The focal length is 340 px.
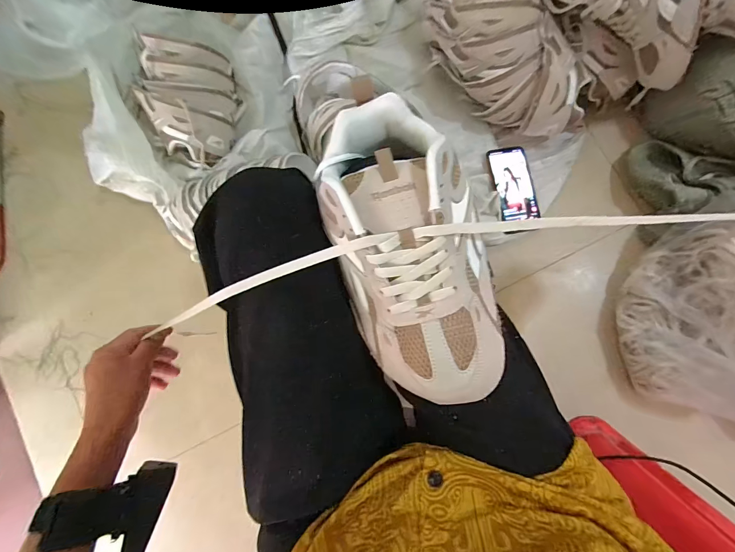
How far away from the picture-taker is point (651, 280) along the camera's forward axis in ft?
1.87

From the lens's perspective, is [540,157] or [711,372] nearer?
[711,372]

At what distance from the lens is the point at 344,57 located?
67.6 centimetres

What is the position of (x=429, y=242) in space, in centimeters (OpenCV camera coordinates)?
(4.7, -2.5, 25.7)

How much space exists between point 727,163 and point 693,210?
9.4cm

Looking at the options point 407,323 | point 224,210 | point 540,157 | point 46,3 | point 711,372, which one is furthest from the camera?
point 46,3

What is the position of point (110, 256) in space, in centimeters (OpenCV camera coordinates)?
(-57.7, -4.3, 76.2)

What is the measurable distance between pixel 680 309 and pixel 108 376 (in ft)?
2.50

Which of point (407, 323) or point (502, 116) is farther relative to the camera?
point (502, 116)

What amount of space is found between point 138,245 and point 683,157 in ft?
3.66

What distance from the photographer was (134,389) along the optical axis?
300mm

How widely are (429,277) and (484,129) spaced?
1.735ft

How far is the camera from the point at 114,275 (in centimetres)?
76.8

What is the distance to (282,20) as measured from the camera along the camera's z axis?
68.8cm

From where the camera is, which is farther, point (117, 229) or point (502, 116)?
point (117, 229)

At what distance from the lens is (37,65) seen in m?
0.81

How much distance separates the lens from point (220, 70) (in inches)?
25.29

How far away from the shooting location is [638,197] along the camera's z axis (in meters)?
0.61

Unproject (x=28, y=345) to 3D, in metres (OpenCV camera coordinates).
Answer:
(-0.759, 0.155, 0.760)

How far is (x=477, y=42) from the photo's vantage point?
543 mm

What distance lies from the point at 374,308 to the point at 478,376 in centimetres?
9.6

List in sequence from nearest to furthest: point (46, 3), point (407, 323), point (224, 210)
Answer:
point (407, 323)
point (224, 210)
point (46, 3)

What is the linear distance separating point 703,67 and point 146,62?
0.90 meters
